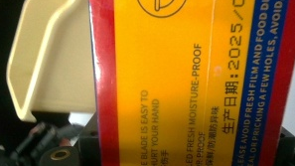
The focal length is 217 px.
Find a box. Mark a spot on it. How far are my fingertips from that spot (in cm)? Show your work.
Where the fingertips would meet: at (171, 118), depth: about 11.2 cm
Box: at (193, 76), depth: about 6.2 cm
Forward = object depth - fingertip depth = 6.2 - 11.2 = -5.0 cm
Right of the fingertips: about 0.2 cm
Down from the fingertips: about -1.5 cm
Straight-line distance = sqrt(forward^2 + right^2 + down^2) = sqrt((-5.0)^2 + 0.2^2 + (-1.5)^2) = 5.2 cm
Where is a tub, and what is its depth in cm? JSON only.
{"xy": [48, 62], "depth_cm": 27.3}
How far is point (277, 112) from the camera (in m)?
0.07
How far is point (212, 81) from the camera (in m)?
0.06
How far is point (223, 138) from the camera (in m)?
0.07
